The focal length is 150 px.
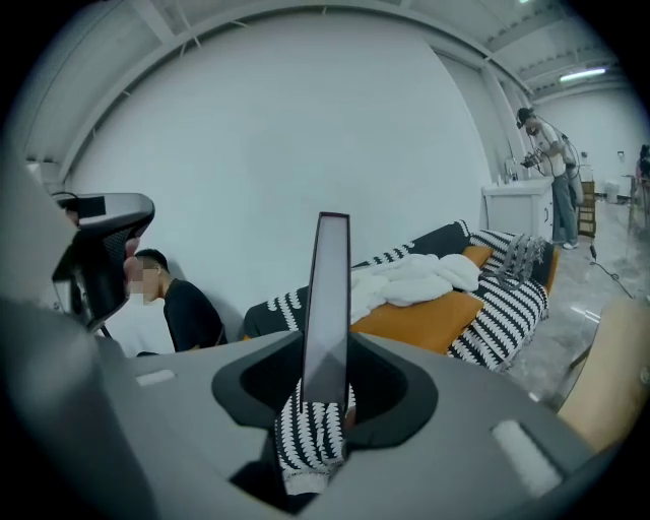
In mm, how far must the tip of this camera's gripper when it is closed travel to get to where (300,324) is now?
693

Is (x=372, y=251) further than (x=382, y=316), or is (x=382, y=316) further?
(x=372, y=251)

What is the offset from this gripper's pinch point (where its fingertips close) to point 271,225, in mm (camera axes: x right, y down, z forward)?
(-267, -193, 589)

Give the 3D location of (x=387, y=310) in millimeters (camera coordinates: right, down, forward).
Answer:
(225, 213, 558)

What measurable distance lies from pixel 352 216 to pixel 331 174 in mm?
232

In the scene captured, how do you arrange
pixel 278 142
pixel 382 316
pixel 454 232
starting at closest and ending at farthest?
pixel 382 316, pixel 278 142, pixel 454 232

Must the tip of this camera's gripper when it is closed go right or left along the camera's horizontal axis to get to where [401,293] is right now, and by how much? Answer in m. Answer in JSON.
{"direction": "right", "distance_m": 0.280}

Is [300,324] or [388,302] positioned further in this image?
[300,324]

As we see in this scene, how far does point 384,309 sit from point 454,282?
12.68 inches

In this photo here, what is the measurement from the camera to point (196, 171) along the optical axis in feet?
1.88

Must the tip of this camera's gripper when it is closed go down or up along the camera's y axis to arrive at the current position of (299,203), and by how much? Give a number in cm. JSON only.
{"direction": "up", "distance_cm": 29.7}

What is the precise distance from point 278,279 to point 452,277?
0.80 m

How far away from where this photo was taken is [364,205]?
73.9 cm

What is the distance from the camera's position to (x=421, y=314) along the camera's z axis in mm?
476

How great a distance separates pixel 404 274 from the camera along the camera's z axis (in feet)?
2.00

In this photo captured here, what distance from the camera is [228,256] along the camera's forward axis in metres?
0.69

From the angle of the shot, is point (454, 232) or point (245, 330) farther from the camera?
point (454, 232)

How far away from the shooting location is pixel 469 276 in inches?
20.88

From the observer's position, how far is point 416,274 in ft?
1.91

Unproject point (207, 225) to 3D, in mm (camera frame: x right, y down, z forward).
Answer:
(-607, -147, 643)

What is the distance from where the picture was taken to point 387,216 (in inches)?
30.28

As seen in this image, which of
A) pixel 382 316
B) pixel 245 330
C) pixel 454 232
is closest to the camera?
pixel 382 316

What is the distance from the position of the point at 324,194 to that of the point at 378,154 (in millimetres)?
360

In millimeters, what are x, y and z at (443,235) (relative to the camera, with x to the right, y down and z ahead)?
(680, -122, 793)

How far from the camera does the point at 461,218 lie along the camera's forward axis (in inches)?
33.52

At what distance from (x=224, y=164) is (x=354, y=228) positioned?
72.2cm

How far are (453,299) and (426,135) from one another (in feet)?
3.05
